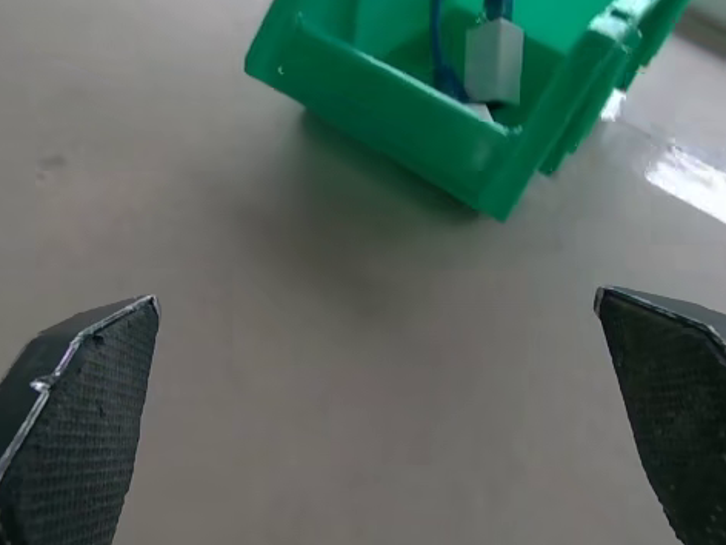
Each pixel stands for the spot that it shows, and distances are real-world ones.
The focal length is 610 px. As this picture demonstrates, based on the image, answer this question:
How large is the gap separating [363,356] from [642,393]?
0.363 feet

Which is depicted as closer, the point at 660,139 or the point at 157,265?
the point at 157,265

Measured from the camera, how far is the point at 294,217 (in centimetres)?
22.7

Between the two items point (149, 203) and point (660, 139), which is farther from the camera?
point (660, 139)

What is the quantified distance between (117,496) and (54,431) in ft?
0.070

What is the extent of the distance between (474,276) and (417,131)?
2.26 inches

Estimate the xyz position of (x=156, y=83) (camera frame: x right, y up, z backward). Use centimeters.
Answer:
(-9.4, 8.5, -26.5)

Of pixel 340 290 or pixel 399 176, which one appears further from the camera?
pixel 399 176

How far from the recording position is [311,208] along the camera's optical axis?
0.232m

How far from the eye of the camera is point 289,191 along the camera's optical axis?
0.236 m

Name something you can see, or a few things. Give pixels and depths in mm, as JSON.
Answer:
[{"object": "white coupler", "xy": [494, 59], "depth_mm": 278}]

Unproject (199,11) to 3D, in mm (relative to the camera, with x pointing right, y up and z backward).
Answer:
(-86, 138, -309)

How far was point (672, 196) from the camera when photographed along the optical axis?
27.4cm

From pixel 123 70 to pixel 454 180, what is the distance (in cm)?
16.1

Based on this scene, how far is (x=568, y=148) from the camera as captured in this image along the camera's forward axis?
0.242 metres

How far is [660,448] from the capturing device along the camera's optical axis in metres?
0.086

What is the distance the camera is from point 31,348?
0.236 ft

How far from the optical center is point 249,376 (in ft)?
0.597
